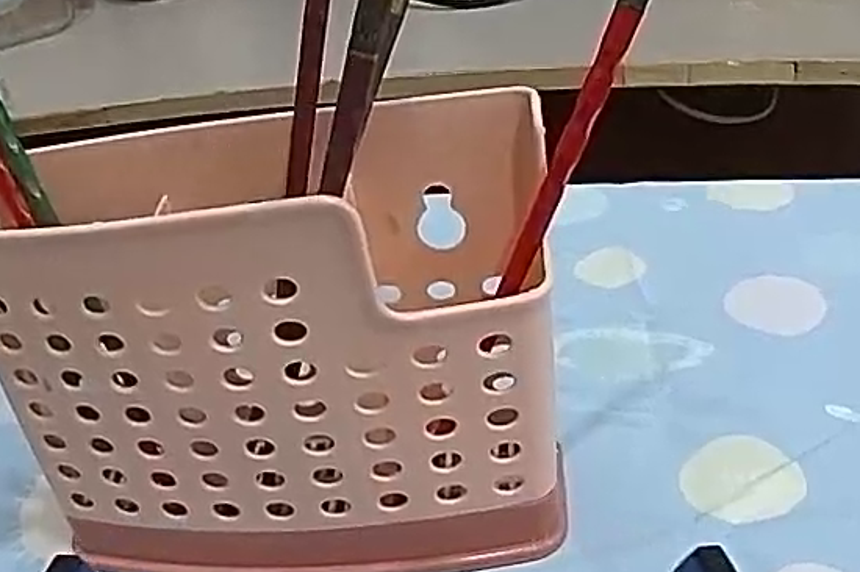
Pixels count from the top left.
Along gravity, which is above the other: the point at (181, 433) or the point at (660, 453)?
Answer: the point at (181, 433)
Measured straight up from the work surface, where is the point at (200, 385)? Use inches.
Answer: approx. 3.4 inches
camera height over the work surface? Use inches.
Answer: approx. 10.1 inches
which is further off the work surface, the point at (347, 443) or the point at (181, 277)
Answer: the point at (181, 277)
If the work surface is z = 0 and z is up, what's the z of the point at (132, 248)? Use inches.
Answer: approx. 5.4 inches
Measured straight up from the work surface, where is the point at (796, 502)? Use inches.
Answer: approx. 0.0 inches
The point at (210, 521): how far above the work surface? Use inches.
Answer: approx. 1.0 inches
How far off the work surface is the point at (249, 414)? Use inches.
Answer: approx. 2.8 inches
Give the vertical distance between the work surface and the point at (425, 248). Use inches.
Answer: approx. 3.6 inches
